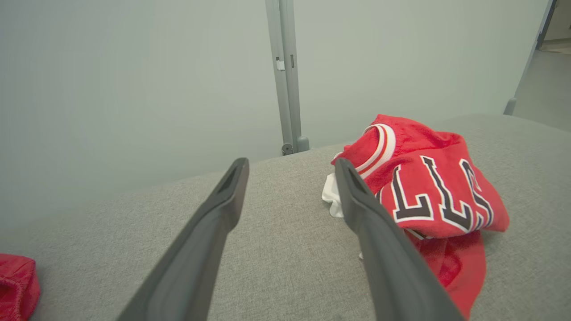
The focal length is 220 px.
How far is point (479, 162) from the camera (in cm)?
32.5
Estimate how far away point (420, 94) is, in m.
0.776
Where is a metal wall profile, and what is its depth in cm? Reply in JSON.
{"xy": [284, 23], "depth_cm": 57.1}
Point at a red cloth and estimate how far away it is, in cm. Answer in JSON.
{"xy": [439, 197], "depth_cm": 15.5}
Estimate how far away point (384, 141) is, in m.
0.214
